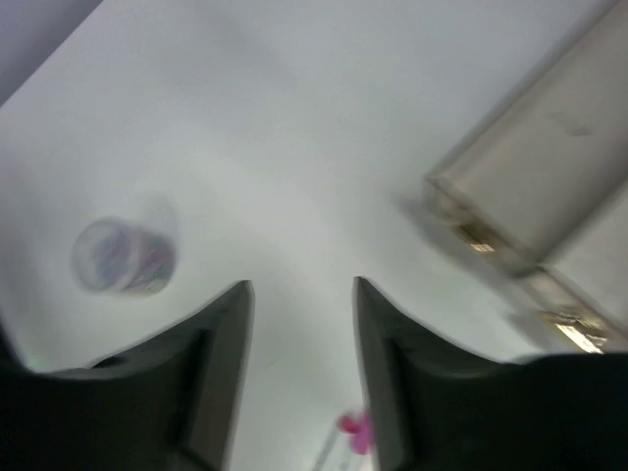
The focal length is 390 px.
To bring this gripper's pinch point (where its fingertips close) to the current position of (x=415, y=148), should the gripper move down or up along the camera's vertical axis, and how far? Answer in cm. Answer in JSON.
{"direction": "up", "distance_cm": 8.8}

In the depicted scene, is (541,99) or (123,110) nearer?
(541,99)

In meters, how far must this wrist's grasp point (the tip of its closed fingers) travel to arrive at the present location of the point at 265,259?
0.167

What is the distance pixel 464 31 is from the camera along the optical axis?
0.306 m

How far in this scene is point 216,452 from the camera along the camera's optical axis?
0.098 meters

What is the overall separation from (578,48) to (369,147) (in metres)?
0.155

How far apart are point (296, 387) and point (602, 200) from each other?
237 millimetres

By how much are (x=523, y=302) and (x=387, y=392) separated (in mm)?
213

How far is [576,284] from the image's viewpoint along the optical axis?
20.6 cm

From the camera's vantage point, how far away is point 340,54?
1.086 feet

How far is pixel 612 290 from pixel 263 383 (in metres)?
0.231

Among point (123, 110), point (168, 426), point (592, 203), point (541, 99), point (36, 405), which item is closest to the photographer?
point (36, 405)

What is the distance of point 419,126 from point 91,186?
12.12 inches

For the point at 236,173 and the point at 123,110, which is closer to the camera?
the point at 236,173

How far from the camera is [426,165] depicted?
0.294 m

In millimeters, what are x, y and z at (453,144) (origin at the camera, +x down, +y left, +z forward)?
(-70, -104, 291)

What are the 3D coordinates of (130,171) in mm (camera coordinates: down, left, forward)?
(-63, 175, 364)

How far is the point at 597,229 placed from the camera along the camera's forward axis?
0.695 ft

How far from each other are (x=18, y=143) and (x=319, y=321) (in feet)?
1.238

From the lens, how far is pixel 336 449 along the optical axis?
269 millimetres

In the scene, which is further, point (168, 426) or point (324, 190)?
point (324, 190)

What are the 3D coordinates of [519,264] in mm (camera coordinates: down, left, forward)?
(17, -129, 245)

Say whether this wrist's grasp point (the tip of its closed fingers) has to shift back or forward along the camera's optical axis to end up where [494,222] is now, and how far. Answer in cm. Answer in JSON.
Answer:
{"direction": "forward", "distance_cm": 8.6}

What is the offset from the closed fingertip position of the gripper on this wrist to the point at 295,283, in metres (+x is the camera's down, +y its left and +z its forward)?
(0.015, 0.010, 0.153)

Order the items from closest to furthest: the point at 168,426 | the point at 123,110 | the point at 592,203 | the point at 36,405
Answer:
the point at 36,405, the point at 168,426, the point at 592,203, the point at 123,110

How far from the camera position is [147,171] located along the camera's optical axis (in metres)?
0.359

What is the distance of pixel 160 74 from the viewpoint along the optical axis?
0.378m
